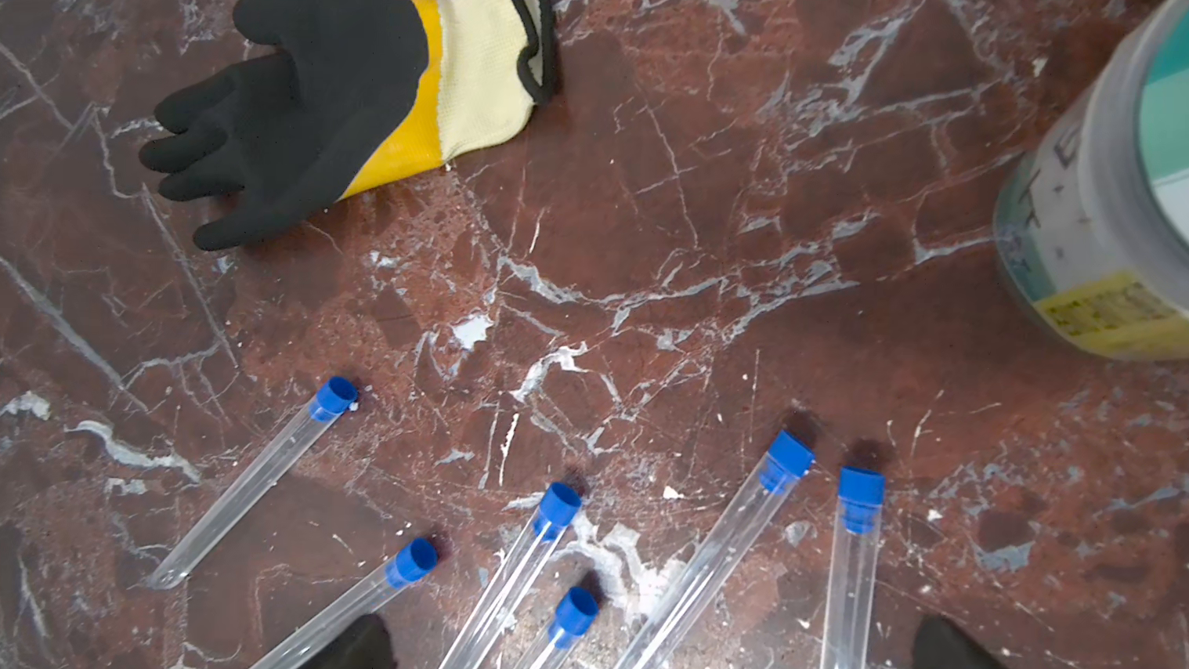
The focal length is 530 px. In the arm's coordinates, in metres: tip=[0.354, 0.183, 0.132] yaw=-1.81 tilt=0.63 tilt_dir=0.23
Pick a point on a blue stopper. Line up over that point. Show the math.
Blue stopper: pixel (417, 556)
Going straight down, the gripper lands at: (744, 504)
Offset right in the picture ≈ -0.149 m
Offset up in the picture ≈ -0.031 m
Picture right, in the arm's axes = (cos(yaw), sin(yaw)) = (cos(-1.81), sin(-1.81)) = (-0.237, -0.972)
Picture up, in the arm's axes = (-sin(yaw), cos(yaw)) = (0.972, -0.237)
Move = offset right * picture right + offset up * picture up = -0.149 * (-0.237, -0.972) + (-0.031) * (0.972, -0.237) = (0.005, 0.152) m
Target = tip + move = (0.354, 0.183) + (0.005, 0.152) = (0.359, 0.335) m
Distance to move = sqrt(0.005^2 + 0.152^2) = 0.152 m
Lined up before moving (within 0.02 m)? 0.152 >= 0.02, so no
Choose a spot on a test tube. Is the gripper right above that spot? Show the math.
Test tube: pixel (787, 458)
Going straight down, the gripper lands at: (744, 504)
Offset right in the picture ≈ 0.017 m
Offset up in the picture ≈ 0.018 m
Picture right, in the arm's axes = (cos(yaw), sin(yaw)) = (cos(-1.81), sin(-1.81)) = (-0.237, -0.972)
Picture up, in the arm's axes = (-sin(yaw), cos(yaw)) = (0.972, -0.237)
Move = offset right * picture right + offset up * picture up = 0.017 * (-0.237, -0.972) + 0.018 * (0.972, -0.237) = (0.013, -0.021) m
Target = tip + move = (0.354, 0.183) + (0.013, -0.021) = (0.367, 0.162) m
Distance to move = sqrt(0.013^2 + (-0.021)^2) = 0.025 m
Lined up (within 0.02 m)? 0.025 >= 0.02, so no
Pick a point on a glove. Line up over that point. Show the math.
Glove: pixel (401, 80)
Going straight down, the gripper lands at: (744, 504)
Offset right in the picture ≈ -0.160 m
Offset up in the picture ≈ 0.179 m
Picture right, in the arm's axes = (cos(yaw), sin(yaw)) = (cos(-1.81), sin(-1.81)) = (-0.237, -0.972)
Picture up, in the arm's axes = (-sin(yaw), cos(yaw)) = (0.972, -0.237)
Move = offset right * picture right + offset up * picture up = -0.160 * (-0.237, -0.972) + 0.179 * (0.972, -0.237) = (0.212, 0.113) m
Target = tip + move = (0.354, 0.183) + (0.212, 0.113) = (0.566, 0.296) m
Distance to move = sqrt(0.212^2 + 0.113^2) = 0.240 m
Lined up before moving (within 0.02 m)? 0.240 >= 0.02, so no
